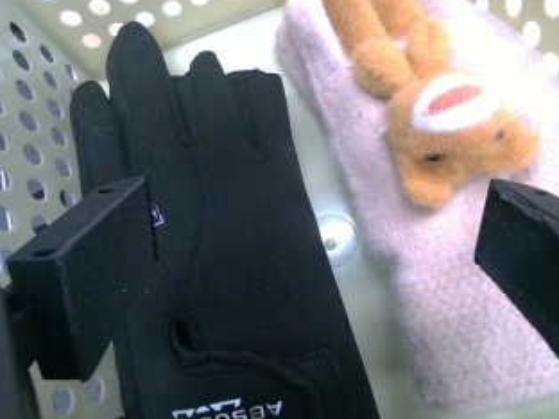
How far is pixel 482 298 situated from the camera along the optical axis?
120 mm

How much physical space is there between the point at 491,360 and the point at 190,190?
11.7cm

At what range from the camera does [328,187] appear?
17.6 cm

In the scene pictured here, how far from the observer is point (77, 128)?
0.567 feet

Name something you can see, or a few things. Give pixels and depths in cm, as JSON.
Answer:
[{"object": "orange plush animal", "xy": [441, 110], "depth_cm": 11.3}, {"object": "black glove", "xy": [244, 262], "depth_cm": 13.9}, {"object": "pink knitted mitten", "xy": [486, 342], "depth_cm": 11.8}]

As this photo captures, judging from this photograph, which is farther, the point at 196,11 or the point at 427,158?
the point at 196,11

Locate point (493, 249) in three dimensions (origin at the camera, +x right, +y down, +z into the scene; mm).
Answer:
(50, 9, 89)

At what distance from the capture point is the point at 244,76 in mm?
181

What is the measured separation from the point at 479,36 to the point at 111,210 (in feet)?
0.459

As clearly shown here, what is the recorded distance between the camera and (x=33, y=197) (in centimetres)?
14.3

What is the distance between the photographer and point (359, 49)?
0.497ft

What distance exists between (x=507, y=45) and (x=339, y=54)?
63 millimetres

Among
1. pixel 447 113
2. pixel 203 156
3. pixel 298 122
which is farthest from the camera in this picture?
pixel 298 122

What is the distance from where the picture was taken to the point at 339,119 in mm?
157

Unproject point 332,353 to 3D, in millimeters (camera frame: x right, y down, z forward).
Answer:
(18, 48, 130)

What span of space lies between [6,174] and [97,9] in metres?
0.094

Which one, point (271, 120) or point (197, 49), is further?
point (197, 49)

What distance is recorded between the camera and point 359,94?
0.493 feet
